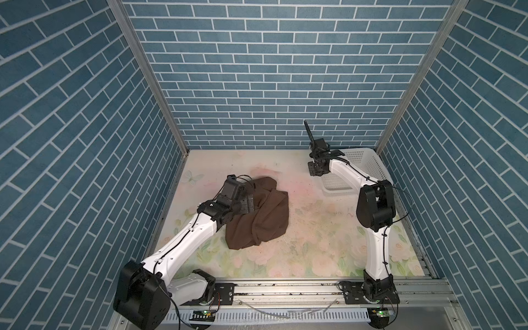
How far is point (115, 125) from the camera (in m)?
0.723
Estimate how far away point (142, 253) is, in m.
0.878
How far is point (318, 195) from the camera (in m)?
1.016
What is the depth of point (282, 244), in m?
0.875
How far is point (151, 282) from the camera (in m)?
0.390
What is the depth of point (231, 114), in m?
1.076
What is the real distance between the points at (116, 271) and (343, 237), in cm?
89.3
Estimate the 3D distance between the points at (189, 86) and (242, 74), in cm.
26.8
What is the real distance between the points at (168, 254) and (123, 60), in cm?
73.8
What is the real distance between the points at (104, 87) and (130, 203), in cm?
42.7
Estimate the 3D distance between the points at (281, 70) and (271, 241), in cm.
75.3
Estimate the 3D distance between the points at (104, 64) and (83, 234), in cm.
54.7
